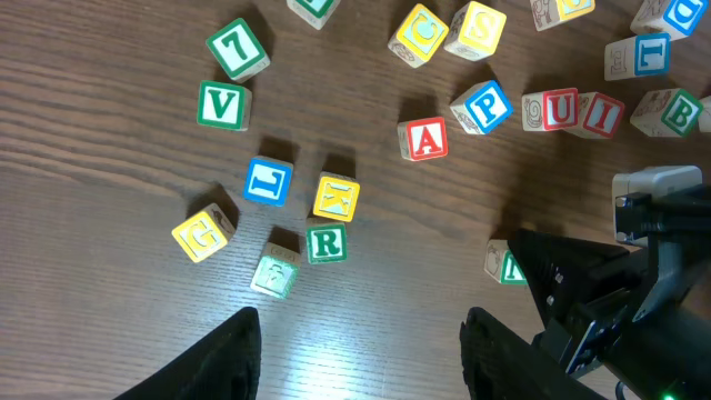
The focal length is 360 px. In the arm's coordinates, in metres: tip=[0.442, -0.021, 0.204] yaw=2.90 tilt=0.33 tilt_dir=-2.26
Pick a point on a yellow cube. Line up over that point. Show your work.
Yellow cube: at (334, 197)
Going straight down, the gripper lands at: (321, 207)
Gap right in the picture: about 0.010 m
Gap up in the picture: about 0.008 m
Picture right, in the arm's axes = (cos(yaw), sin(yaw)) = (cos(2.90), sin(2.90)) = (-0.971, 0.239)
Picture up, in the arm's axes = (-sin(yaw), cos(yaw)) = (-0.239, -0.971)
Move = gap right * picture right + gap up * picture up = 0.010 * (-0.971, 0.239) + 0.008 * (-0.239, -0.971) = (-0.012, -0.005) m
New position = tip + move = (0.442, -0.021) + (-0.012, -0.005) = (0.430, -0.026) m
Distance to move = sqrt((-0.012)^2 + (-0.005)^2) = 0.013 m
Lined up before moving (within 0.02 m)? 0.013 < 0.02, so yes
